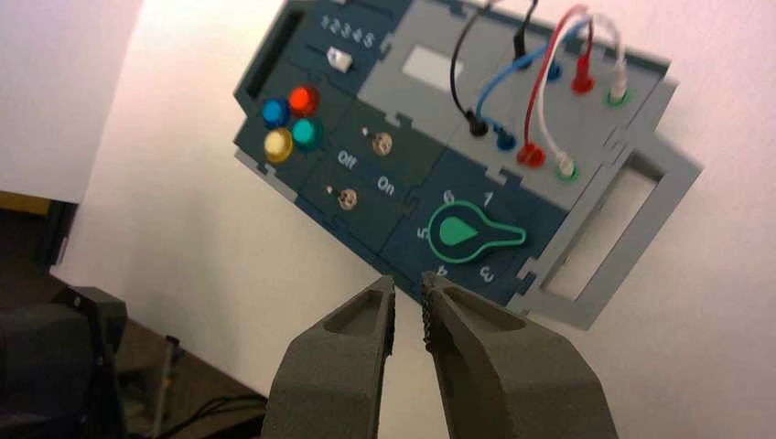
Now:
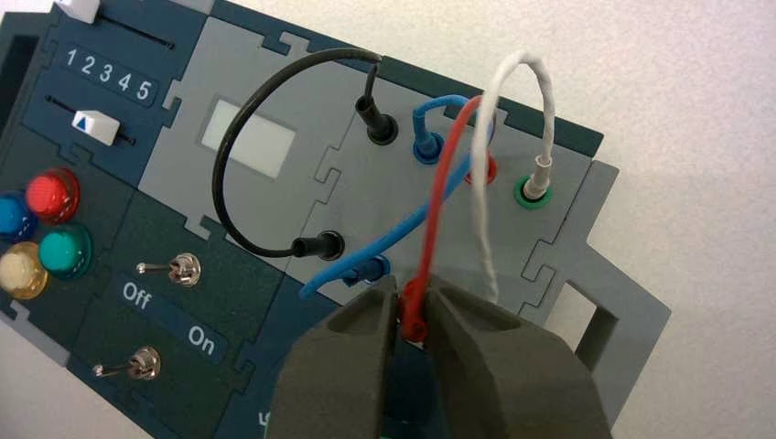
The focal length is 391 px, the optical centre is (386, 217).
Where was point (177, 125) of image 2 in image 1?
[388, 60]
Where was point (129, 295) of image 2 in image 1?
[342, 159]
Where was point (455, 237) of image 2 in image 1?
[561, 124]
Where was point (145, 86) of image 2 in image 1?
[369, 37]
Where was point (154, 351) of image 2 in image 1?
[354, 192]
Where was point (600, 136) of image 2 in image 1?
[668, 62]
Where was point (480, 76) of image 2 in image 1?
hidden
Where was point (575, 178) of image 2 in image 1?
[646, 88]
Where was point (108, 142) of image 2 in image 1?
[344, 69]
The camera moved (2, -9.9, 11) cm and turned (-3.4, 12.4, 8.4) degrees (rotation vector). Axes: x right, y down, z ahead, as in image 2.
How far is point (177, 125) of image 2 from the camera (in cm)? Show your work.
Match in image 1: (388, 60)
Lens distortion: small
With the camera's turn undone = (388, 60) rotated by (3.4, -12.4, -8.4) degrees = (275, 35)
Disparity in x = 275 - 177 = 98 px
Pixels from centre = 275 - 386 = -111 px
Depth = (focal length · move right - pixels from centre · move ahead) / disparity = (391 · 2 - (-111) · 11) / 98 = (782 - (-1221)) / 98 = 2003 / 98 = 20.4 cm
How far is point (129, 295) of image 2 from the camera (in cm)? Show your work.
Match in image 1: (342, 159)
Lens distortion: small
With the camera's turn undone = (342, 159) rotated by (3.4, -12.4, -8.4) degrees = (242, 145)
Disparity in y = 145 - 295 = -150 px
Pixels from centre = 145 - 217 = -72 px
Depth = (focal length · move down - pixels from centre · move ahead) / disparity = (391 · (-9.9) - (-72) · 11) / (-150) = (-3870.9 - (-792)) / (-150) = -3078.9 / (-150) = 20.5 cm
